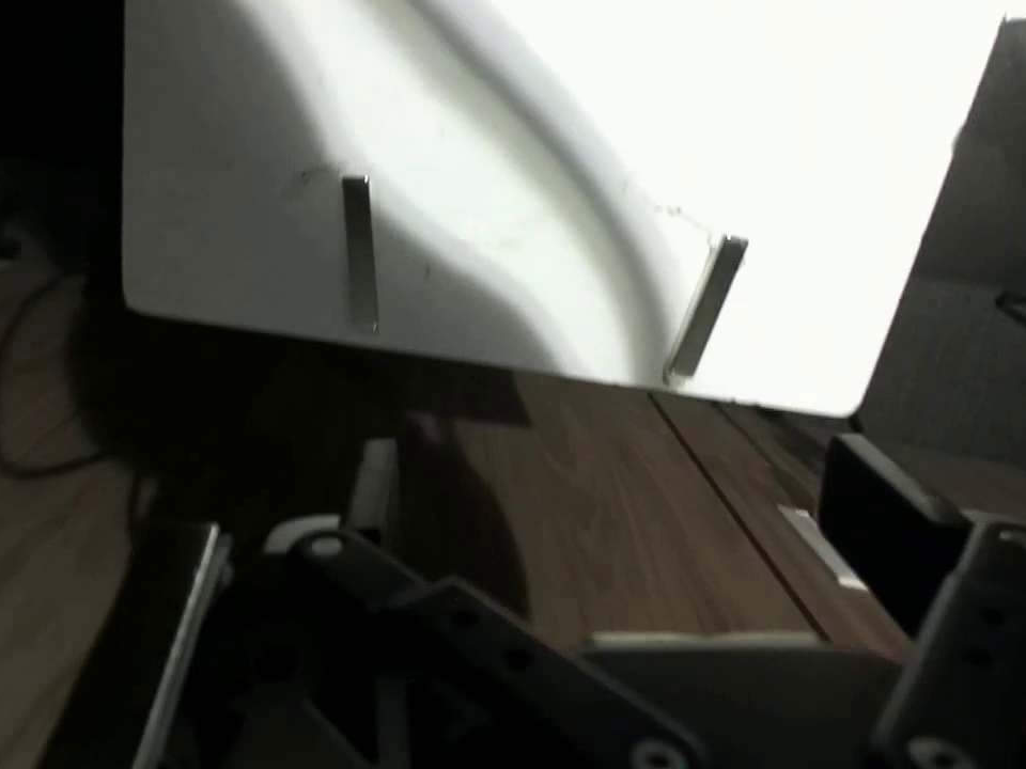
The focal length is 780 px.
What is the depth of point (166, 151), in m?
0.300
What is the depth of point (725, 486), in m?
0.823
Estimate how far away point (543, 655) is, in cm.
8.6
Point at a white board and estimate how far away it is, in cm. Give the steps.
Position in the image: (576, 135)
Edges: (124, 207), (931, 207)
Span in the image = 931 - 124 = 807 px
Actual span ≈ 30.0 cm
Depth = focal length × actual span / span in the image = 780 × 30.0 / 807 = 29.0 cm
